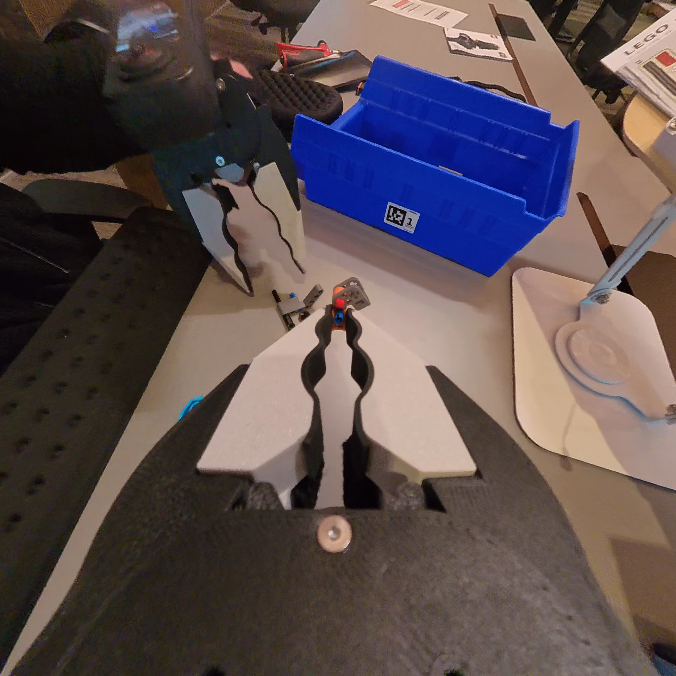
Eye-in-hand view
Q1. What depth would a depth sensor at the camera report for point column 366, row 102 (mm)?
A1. about 432 millimetres

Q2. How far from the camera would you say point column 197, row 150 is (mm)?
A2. about 200 millimetres

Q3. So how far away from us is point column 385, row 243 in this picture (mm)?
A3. about 363 millimetres

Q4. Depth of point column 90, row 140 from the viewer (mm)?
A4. about 277 millimetres

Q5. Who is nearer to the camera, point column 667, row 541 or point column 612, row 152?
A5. point column 667, row 541

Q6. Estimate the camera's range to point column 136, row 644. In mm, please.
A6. about 38 millimetres

